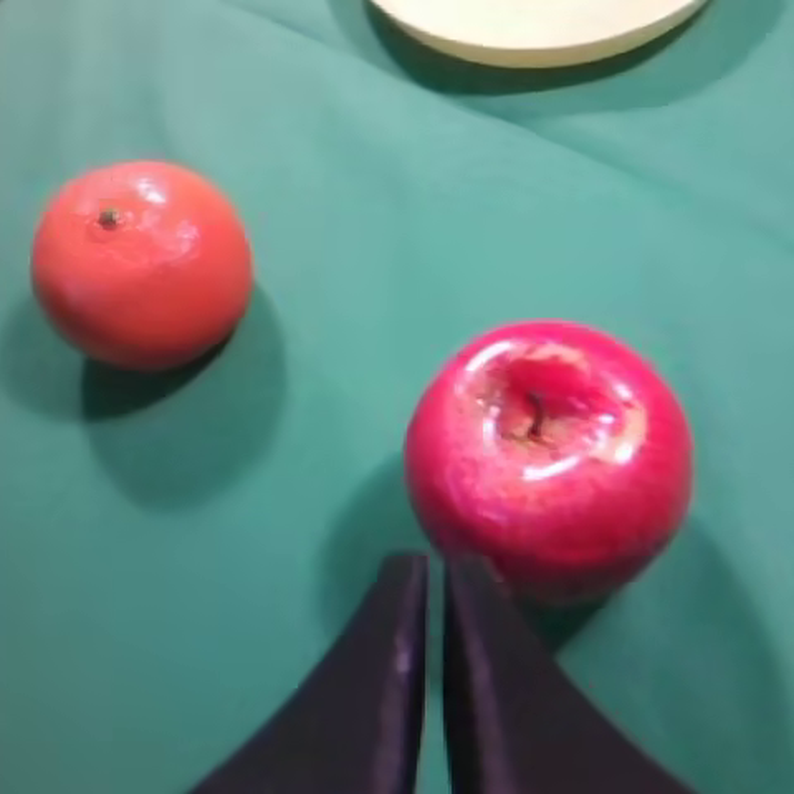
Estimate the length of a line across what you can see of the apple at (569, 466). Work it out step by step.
True size ~ 7.4 cm
Opposite edges: (427, 387), (679, 527)
Size in the image = sqrt((679 - 427)**2 + (527 - 387)**2) = 288 px
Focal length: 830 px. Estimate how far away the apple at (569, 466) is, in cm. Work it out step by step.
Depth = focal length * true size / size in the image = 830 * 7.4 / 288 = 21.3 cm
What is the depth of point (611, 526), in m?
0.20
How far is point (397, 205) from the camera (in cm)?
32.9
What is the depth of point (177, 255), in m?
0.27
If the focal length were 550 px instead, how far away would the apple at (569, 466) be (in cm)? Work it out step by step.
Depth = focal length * true size / size in the image = 550 * 7.4 / 288 = 14.1 cm
